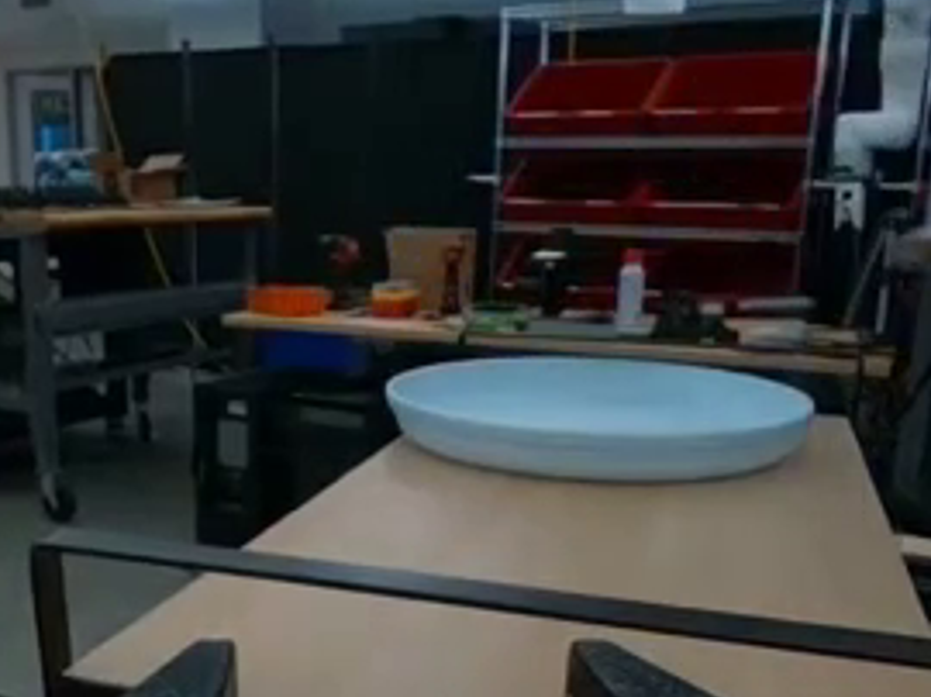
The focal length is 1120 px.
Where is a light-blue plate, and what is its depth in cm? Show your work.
Position in the image: (629, 422)
Edges: (401, 420), (808, 420)
Size in pixels = 808 - 401 = 407 px
Real size: about 16.7 cm
Distance from the camera = focal length * real size / size in pixels = 1120 * 16.7 / 407 = 46.0 cm
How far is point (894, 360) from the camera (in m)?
2.755
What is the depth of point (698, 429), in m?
0.438
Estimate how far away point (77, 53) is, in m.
5.654
